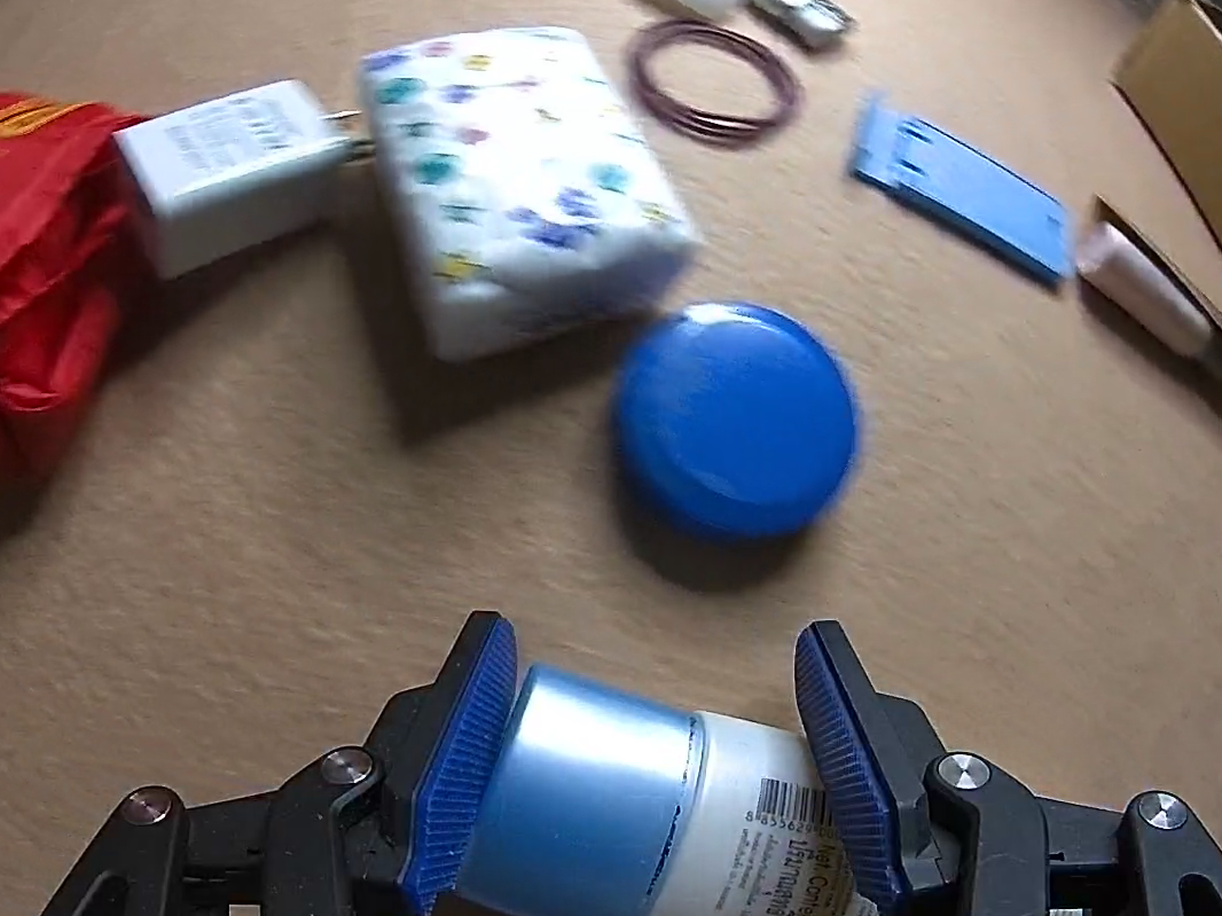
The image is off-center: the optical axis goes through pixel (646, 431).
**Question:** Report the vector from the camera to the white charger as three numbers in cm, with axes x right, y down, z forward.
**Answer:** (-8.6, -5.2, 11.8)

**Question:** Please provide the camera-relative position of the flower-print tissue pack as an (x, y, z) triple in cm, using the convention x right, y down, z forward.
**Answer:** (-2.3, -4.9, 12.3)

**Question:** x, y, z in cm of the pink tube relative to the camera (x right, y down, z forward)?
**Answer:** (15.0, -4.9, 17.4)

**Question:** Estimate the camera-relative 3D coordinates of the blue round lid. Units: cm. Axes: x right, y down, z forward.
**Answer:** (1.5, -0.2, 13.2)

